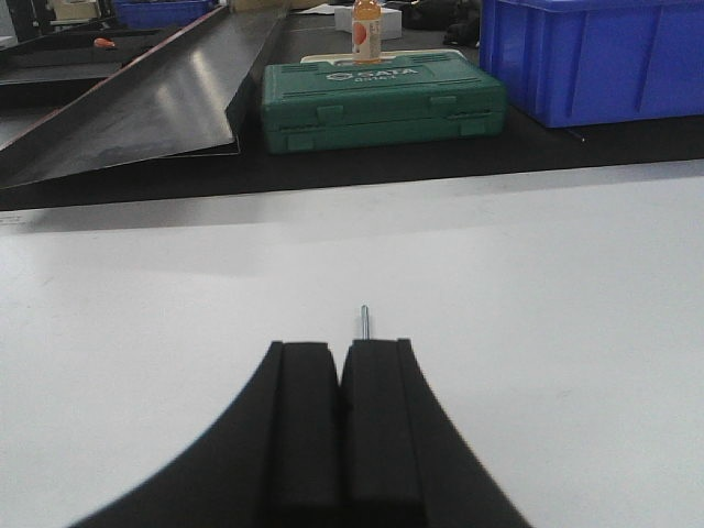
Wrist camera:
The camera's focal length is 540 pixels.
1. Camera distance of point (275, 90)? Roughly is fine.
Looks like 0.79 m.
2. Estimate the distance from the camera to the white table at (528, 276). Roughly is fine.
Approximately 0.53 m.
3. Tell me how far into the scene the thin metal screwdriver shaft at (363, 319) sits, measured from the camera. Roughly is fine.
It's 0.48 m away.
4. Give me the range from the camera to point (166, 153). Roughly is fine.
The depth is 0.67 m.
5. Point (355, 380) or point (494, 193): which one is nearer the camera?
Point (355, 380) is closer.
